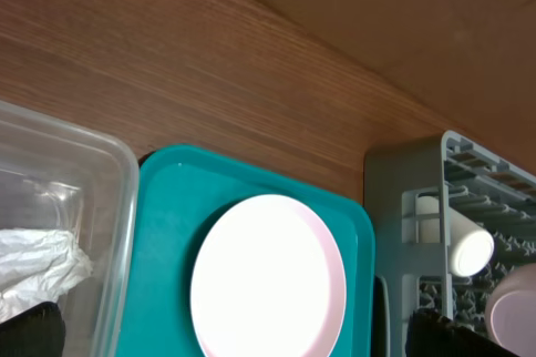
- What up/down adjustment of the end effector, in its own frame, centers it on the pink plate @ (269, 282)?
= Down 0.169 m
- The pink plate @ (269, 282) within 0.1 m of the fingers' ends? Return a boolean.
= False
